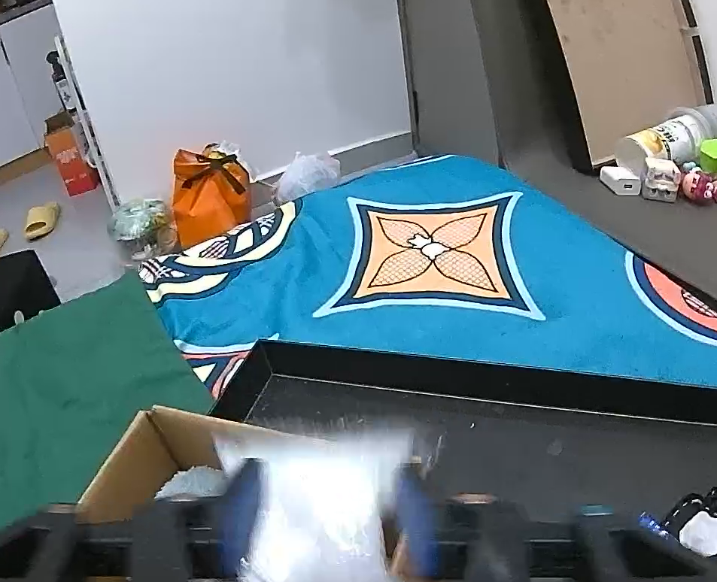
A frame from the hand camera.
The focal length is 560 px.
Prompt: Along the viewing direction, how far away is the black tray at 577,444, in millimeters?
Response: ~336 mm

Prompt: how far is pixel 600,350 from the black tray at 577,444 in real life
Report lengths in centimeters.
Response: ~9.5 cm

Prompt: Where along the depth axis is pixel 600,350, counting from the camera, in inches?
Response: ~15.8 in

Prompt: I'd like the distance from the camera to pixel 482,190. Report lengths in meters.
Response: ~0.599 m

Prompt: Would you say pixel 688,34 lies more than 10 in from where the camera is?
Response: yes

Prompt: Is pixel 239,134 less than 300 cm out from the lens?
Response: yes

